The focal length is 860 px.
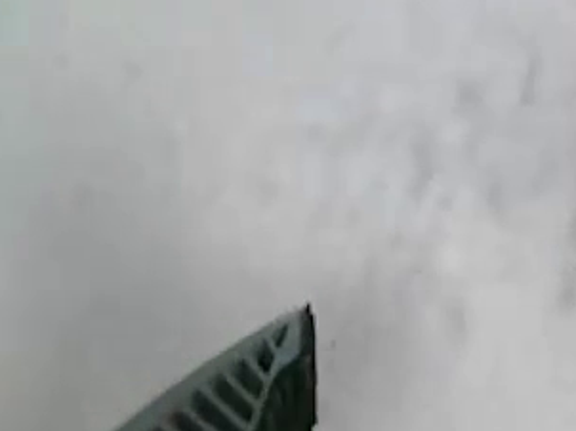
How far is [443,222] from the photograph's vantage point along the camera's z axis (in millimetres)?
209

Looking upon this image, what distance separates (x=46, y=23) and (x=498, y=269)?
0.523ft

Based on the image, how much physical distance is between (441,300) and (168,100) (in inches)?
3.88

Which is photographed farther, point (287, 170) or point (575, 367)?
point (287, 170)

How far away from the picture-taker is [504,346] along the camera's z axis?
0.19m

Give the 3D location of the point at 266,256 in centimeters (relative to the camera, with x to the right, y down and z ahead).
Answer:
(-0.5, 1.0, 21.8)

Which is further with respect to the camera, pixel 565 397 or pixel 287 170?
pixel 287 170

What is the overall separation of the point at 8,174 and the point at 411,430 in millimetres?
134

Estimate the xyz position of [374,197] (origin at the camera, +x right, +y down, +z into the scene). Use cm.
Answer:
(2.2, -0.5, 21.7)

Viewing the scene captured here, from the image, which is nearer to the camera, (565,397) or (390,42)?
(565,397)

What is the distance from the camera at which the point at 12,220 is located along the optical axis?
244mm

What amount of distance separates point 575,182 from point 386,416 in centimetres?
7.2

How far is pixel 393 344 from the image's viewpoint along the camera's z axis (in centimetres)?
20.0

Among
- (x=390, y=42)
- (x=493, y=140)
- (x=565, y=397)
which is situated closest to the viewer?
(x=565, y=397)

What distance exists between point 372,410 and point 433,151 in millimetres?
67

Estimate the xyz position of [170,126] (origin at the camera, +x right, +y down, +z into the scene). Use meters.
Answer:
(-0.032, -0.025, 0.242)

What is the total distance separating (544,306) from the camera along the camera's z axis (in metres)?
0.19

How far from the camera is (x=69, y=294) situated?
9.02 inches

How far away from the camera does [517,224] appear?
0.668 ft

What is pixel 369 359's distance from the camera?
200mm

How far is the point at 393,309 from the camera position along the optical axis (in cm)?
20.4

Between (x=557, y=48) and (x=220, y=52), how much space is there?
9.5cm

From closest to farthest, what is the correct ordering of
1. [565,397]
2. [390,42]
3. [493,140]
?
1. [565,397]
2. [493,140]
3. [390,42]
